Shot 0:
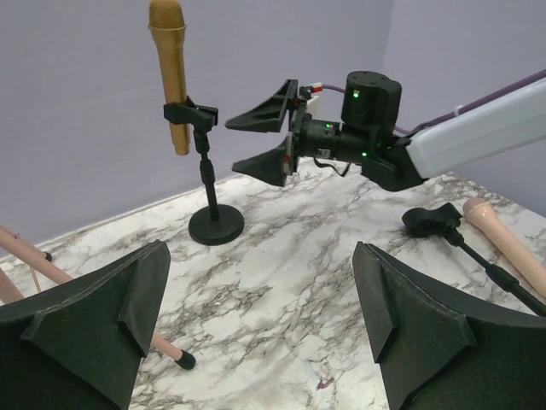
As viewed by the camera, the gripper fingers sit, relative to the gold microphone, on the right.
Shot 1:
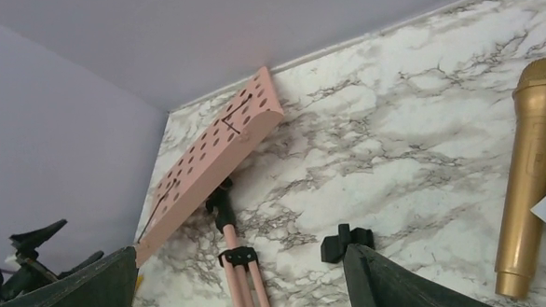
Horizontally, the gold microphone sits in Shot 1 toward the right.
